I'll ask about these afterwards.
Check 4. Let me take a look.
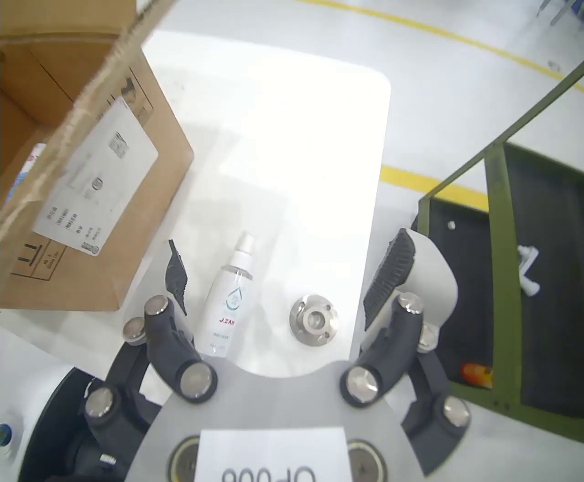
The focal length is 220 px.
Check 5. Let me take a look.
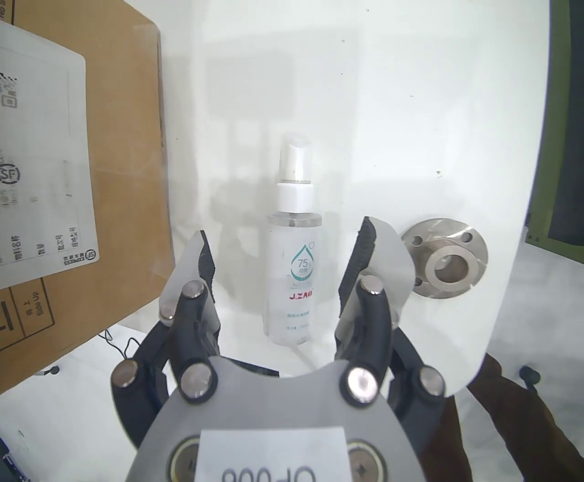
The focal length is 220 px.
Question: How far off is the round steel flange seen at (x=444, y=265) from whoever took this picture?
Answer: Roughly 137 mm.

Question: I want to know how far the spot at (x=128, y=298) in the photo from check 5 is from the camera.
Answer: 170 mm.

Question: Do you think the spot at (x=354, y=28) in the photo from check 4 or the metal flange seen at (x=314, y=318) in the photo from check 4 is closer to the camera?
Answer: It looks like the metal flange seen at (x=314, y=318) in the photo from check 4 is nearer.

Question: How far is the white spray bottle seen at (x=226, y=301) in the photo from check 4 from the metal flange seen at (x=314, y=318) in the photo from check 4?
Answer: Roughly 98 mm.

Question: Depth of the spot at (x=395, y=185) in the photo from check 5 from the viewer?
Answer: Somewhere near 149 mm.

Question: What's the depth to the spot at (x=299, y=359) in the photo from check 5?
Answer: Roughly 200 mm from the viewpoint.

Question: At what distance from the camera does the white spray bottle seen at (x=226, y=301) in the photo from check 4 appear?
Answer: Maybe 225 mm.

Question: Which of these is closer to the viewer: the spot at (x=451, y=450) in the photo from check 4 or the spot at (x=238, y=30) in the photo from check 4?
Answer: The spot at (x=451, y=450) in the photo from check 4 is closest.

